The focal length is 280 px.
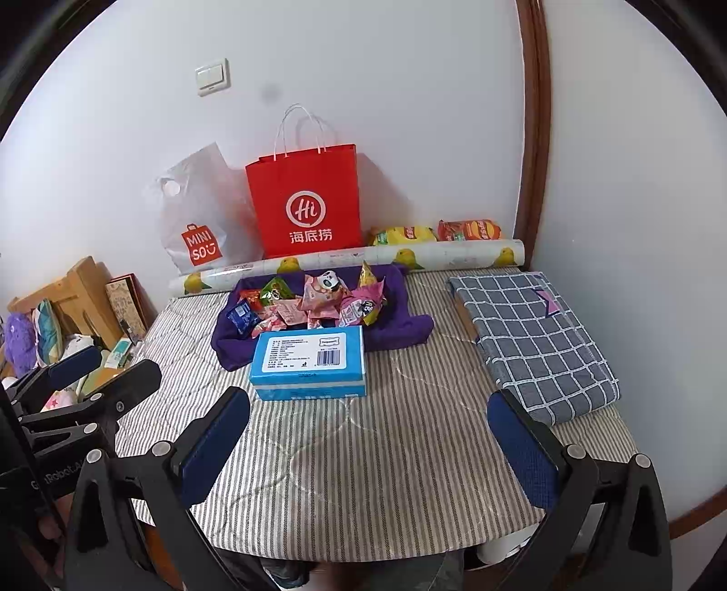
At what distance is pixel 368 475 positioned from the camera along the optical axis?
29.0 cm

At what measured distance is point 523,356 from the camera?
377 millimetres

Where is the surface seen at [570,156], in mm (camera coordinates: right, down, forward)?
(484, -367, 466)

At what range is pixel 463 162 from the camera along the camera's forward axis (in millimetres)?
625

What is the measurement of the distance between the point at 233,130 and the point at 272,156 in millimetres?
133

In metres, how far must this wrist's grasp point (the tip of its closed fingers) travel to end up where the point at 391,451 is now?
0.23

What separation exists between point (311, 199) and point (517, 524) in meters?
0.65

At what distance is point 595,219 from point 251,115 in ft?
2.71

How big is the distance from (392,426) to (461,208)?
0.60 meters

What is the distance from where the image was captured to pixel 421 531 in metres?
0.23

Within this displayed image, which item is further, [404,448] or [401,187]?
[401,187]

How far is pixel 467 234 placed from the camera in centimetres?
66.8

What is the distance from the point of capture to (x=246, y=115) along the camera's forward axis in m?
0.50

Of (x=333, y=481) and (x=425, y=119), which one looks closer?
(x=333, y=481)

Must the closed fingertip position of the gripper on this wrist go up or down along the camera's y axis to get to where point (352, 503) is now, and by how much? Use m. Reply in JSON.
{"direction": "down", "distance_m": 0.184}

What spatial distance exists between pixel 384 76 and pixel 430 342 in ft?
1.96

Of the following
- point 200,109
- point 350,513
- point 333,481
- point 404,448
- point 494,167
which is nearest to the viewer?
point 350,513

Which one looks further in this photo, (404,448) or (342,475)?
(404,448)

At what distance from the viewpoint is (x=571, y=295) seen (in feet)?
1.90

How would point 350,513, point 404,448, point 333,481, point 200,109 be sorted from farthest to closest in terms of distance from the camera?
point 200,109 → point 404,448 → point 333,481 → point 350,513

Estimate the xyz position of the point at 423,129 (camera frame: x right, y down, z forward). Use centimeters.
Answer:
(13.1, -43.6, 57.0)

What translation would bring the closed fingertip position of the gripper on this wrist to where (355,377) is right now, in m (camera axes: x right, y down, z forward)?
(-0.019, 0.051, 0.221)

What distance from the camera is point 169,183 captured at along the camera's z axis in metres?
0.43

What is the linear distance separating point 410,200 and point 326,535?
0.72m

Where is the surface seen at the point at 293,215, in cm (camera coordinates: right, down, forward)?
(-16.3, -20.1, 56.4)

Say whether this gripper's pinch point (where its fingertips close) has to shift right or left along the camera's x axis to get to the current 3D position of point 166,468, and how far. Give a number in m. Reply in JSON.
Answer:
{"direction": "left", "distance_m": 0.059}

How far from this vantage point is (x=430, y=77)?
1.579ft
